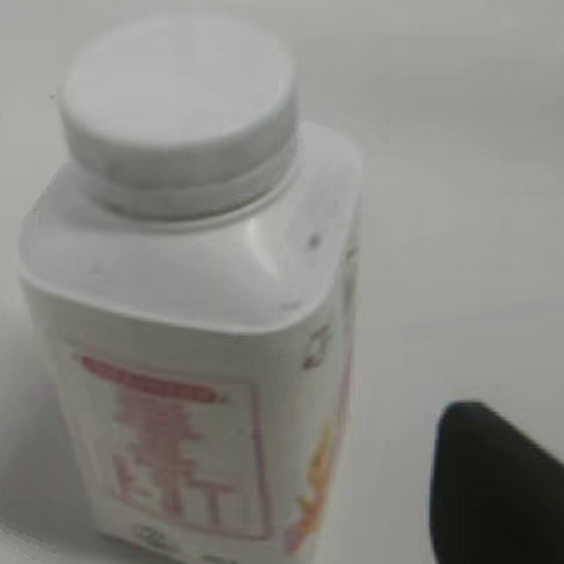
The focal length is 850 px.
Which side of the image centre is crowded by the cap @ 177,102, left or right?
Answer:
left
With sorted(objs, key=lambda o: o.x), would the bottle @ 189,246 appear after or before a detection at the image's centre column?
Answer:
before
